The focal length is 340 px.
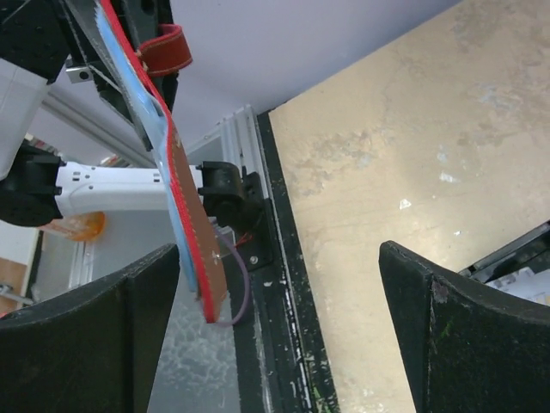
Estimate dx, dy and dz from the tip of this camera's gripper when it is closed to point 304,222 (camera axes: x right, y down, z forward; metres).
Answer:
(0.043, 0.004, 0.436)

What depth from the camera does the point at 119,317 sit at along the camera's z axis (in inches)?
3.72

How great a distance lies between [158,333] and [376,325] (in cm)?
39.5

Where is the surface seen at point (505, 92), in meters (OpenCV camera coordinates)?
(0.339, -0.178, 0.501)

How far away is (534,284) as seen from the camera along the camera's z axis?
380mm

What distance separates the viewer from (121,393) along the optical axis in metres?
0.095

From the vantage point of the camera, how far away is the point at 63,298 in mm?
88

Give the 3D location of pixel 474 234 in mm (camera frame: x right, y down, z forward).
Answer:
(258, 31, 444)

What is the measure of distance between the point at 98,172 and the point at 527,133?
1.961 feet

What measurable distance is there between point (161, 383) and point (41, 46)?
537 mm

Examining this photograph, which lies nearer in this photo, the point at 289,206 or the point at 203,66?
the point at 289,206

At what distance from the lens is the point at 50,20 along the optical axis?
0.862 ft

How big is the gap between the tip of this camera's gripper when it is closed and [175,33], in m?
0.150

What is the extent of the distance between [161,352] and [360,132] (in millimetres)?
539

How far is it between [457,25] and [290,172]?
1.297 feet

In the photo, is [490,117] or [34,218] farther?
[490,117]

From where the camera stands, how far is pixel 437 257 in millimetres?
455

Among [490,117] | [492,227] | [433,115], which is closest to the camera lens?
[492,227]

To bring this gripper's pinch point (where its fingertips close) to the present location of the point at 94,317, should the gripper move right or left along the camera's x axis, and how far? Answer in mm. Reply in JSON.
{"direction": "left", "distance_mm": 44}

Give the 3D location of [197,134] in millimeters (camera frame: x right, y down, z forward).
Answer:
(-204, -186, 823)

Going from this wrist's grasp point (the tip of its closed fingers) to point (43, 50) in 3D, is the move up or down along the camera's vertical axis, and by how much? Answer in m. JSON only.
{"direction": "up", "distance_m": 0.151}

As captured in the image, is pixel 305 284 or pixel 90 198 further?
pixel 305 284

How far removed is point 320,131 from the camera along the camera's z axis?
0.653m

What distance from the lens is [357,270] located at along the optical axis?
0.504 m

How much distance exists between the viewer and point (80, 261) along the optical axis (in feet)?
2.834

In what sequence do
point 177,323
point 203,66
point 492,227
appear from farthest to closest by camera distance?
1. point 203,66
2. point 177,323
3. point 492,227

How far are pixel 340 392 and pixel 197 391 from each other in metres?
0.244
